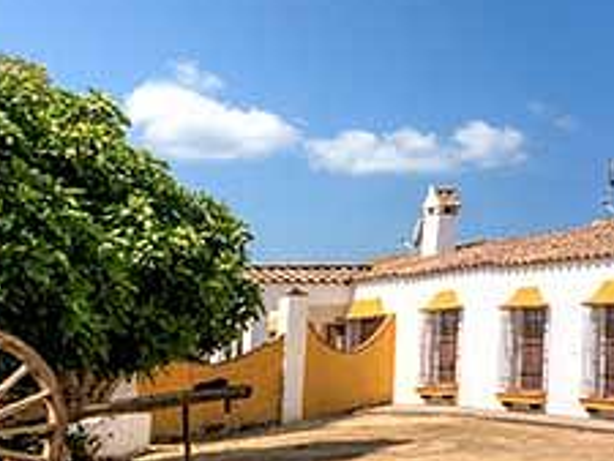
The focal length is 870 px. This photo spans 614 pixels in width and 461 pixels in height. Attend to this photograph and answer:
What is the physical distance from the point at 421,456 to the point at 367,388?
812cm

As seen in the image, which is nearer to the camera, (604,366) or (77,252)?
(77,252)

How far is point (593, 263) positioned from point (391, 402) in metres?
6.03

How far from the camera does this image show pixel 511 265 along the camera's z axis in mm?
16495

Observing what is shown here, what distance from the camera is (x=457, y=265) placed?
17.9m

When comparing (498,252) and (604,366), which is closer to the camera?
(604,366)

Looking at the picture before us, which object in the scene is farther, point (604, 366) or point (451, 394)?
point (451, 394)

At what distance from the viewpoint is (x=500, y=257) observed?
17.1 m

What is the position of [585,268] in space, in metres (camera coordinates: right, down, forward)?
(5.00, 0.69, 14.83)

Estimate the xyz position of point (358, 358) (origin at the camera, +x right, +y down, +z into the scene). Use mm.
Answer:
(1188, 2654, 18011)

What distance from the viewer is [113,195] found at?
9.06 m

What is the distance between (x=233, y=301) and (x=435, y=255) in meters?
12.0

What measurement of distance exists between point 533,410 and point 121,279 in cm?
973

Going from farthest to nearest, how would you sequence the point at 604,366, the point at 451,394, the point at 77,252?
1. the point at 451,394
2. the point at 604,366
3. the point at 77,252

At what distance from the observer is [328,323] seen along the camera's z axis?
21834mm

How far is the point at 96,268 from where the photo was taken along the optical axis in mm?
8124

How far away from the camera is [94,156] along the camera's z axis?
8.88 m

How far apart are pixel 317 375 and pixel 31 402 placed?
9855mm

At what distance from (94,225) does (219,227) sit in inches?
73.3

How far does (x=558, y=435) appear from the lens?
12.6m

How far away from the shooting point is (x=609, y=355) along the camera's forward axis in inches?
560

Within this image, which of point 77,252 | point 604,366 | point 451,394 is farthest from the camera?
point 451,394

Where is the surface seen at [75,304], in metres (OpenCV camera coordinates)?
(-1.85, 0.62, 7.73)
